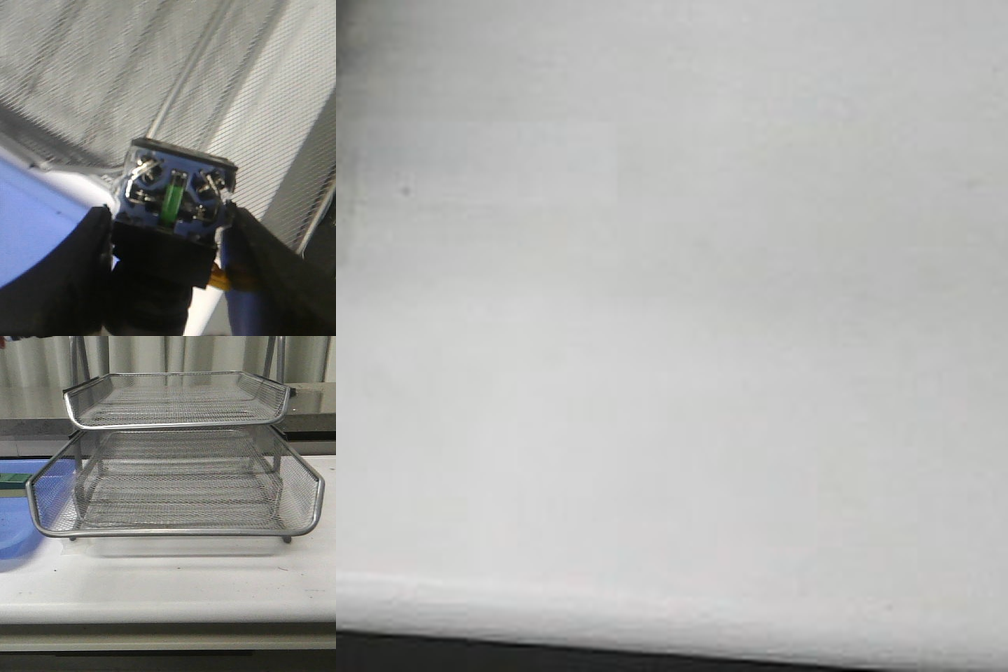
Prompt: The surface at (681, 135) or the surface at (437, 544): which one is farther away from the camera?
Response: the surface at (681, 135)

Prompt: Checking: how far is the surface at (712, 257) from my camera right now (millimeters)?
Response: 438 millimeters

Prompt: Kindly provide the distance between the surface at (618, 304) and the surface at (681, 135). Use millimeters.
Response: 59 millimeters

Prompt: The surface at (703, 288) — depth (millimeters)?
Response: 433 millimeters

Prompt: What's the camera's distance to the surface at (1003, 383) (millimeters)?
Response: 422 millimeters

